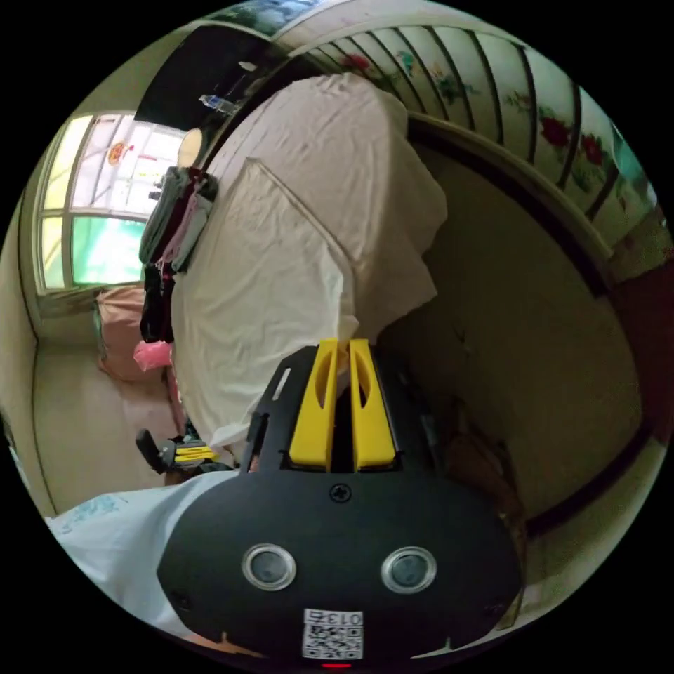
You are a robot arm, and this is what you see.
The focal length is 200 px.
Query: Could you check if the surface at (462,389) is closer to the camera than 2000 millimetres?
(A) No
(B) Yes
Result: B
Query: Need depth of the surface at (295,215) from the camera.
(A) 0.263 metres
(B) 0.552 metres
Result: A
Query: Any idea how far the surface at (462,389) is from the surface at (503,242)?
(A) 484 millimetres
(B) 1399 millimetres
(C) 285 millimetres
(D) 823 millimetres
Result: D
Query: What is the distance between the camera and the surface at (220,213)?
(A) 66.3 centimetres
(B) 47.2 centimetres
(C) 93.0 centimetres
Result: B
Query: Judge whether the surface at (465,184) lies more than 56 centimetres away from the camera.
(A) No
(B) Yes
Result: B
